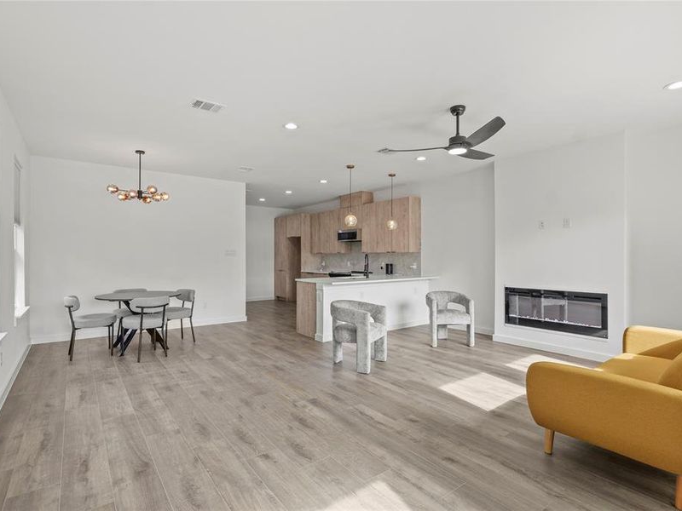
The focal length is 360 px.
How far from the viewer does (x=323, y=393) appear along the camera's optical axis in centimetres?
362

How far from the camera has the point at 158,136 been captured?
185 inches

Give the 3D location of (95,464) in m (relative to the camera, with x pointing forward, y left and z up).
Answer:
(2.42, 1.62, -1.39)

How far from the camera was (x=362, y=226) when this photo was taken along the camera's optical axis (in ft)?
27.7

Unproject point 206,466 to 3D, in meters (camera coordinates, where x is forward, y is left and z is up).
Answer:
(2.40, 0.88, -1.39)

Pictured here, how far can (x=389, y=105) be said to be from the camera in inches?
145

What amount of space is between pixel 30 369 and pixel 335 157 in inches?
190

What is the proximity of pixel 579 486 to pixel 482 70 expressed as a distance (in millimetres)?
3055

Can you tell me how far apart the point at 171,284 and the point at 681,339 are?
721cm

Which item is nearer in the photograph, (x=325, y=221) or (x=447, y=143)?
(x=447, y=143)

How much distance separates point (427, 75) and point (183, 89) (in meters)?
2.23

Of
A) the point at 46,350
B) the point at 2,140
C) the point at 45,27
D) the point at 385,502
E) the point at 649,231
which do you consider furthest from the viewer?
the point at 46,350

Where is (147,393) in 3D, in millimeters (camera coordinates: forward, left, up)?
(3681, 1947, -1388)

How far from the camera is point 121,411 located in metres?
3.24

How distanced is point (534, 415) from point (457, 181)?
516 cm

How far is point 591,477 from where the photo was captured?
224 cm

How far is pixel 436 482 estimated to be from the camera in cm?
220

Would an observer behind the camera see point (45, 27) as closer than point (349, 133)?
Yes

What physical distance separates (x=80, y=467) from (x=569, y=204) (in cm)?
587

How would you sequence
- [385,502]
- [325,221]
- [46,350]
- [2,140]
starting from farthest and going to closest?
[325,221] → [46,350] → [2,140] → [385,502]

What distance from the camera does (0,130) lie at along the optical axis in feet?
11.4

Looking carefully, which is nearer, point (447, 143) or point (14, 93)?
point (14, 93)

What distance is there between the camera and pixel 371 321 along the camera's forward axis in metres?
4.57
